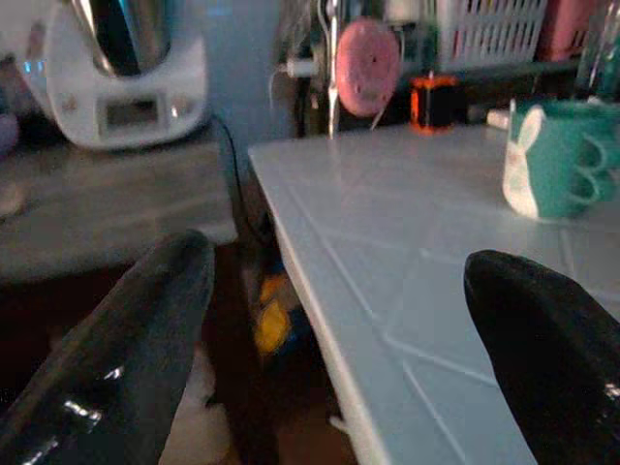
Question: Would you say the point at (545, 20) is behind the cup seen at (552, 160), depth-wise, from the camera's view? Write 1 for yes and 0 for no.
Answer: 1

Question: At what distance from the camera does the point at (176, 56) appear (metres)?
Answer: 0.727 metres from the camera.

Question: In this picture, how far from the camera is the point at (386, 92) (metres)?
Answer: 0.661 metres or so.

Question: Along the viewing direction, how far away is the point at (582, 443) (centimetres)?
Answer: Roughly 6.1 centimetres from the viewpoint.

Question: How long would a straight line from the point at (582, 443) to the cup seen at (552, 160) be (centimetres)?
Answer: approx 30.3 centimetres

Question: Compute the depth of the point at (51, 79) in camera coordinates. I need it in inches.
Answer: 27.2 inches from the camera.

